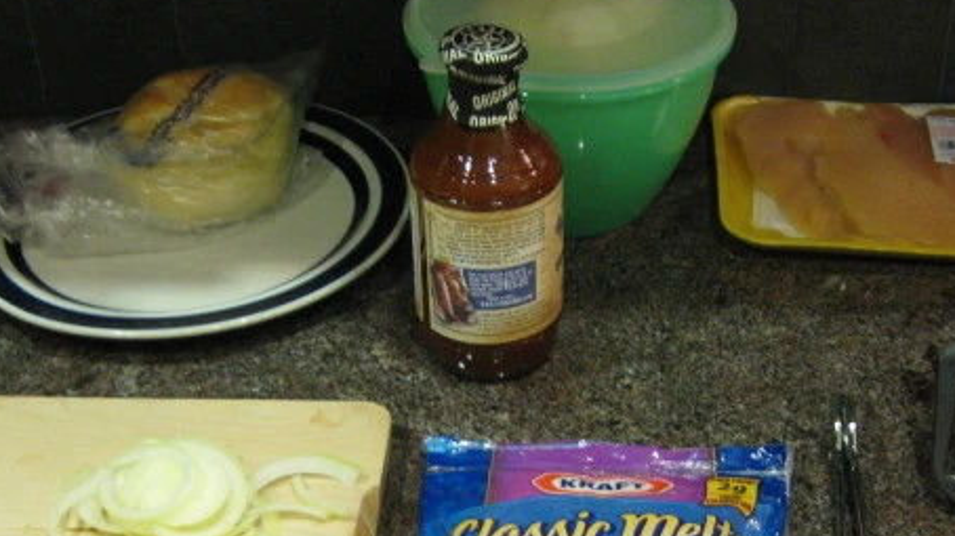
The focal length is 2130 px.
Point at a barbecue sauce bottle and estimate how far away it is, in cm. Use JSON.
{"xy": [486, 217], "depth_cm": 103.4}
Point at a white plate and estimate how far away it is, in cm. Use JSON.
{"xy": [224, 261], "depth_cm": 119.0}
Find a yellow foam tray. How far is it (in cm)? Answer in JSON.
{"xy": [783, 238], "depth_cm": 119.6}
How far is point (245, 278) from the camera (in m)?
1.176
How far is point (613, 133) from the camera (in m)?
1.137
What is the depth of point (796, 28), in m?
1.277
